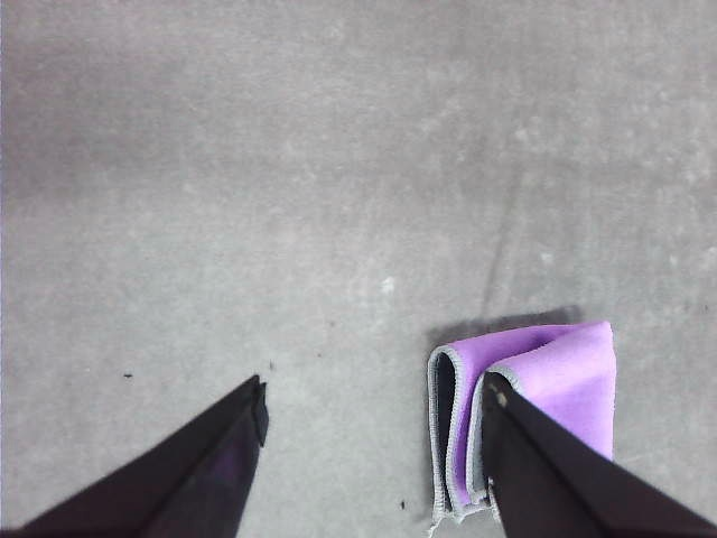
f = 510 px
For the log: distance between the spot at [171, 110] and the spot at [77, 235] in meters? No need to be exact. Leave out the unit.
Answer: 0.08
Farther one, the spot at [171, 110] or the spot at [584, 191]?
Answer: spot at [584, 191]
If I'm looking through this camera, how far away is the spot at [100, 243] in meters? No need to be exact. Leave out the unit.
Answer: 0.26
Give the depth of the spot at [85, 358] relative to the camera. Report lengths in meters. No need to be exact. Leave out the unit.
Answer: 0.26
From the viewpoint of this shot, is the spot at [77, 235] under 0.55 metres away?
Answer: yes
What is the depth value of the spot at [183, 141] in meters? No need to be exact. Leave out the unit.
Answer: 0.28
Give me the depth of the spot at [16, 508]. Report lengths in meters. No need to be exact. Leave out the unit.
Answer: 0.25
